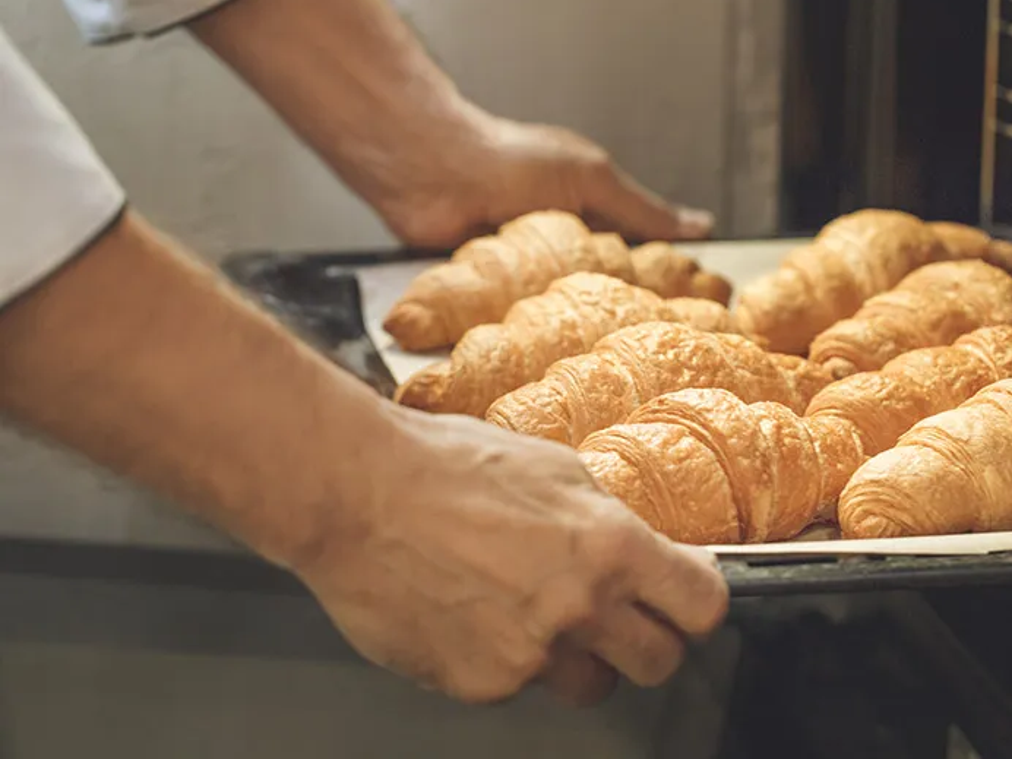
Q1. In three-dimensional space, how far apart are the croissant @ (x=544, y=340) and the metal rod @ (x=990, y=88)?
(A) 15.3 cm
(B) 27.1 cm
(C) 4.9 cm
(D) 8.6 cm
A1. (B)

